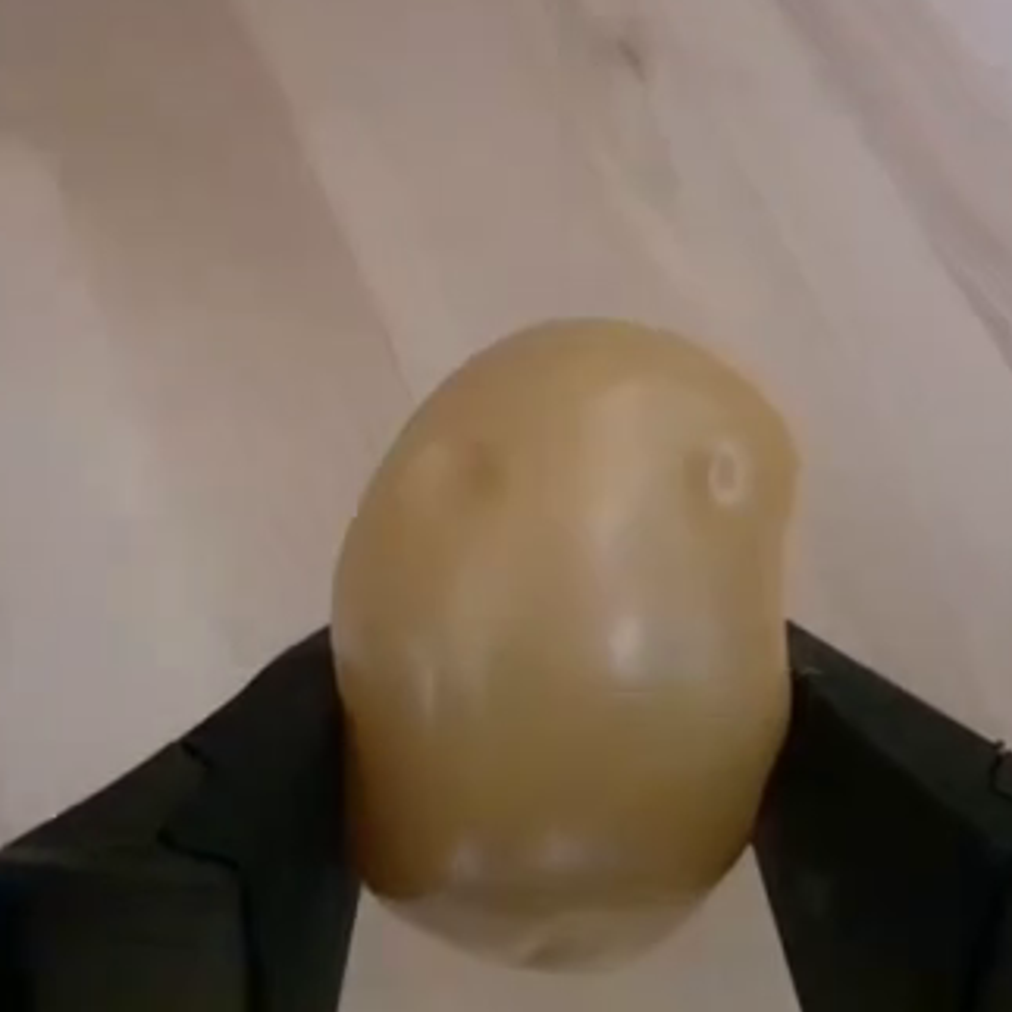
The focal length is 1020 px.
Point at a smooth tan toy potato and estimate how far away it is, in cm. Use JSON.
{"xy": [559, 609], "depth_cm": 7.3}
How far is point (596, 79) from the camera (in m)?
0.191
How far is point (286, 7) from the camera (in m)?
0.202
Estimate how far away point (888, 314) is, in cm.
17.4
